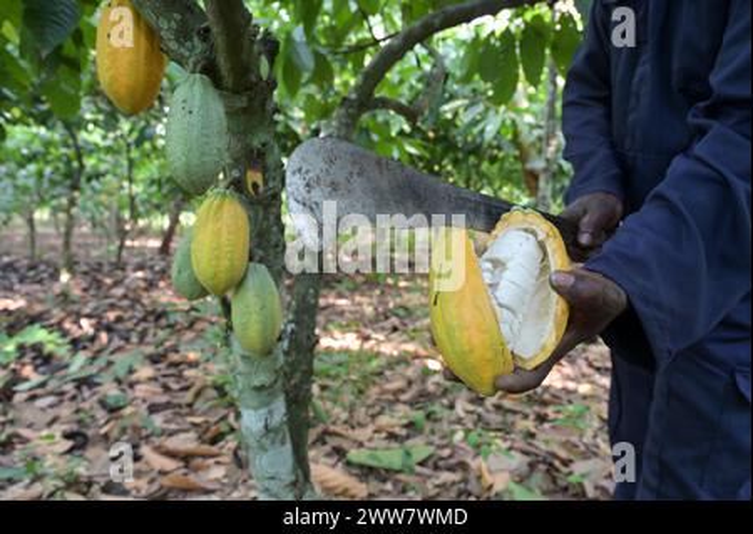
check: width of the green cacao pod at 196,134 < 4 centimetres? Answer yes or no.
No.

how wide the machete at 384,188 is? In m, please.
0.076 metres.

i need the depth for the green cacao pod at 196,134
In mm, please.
1227 millimetres.

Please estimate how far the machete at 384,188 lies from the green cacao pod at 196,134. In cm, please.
23.3 centimetres.

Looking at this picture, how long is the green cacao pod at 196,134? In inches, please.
5.7 inches.

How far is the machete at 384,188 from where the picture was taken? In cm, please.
125.1 centimetres.

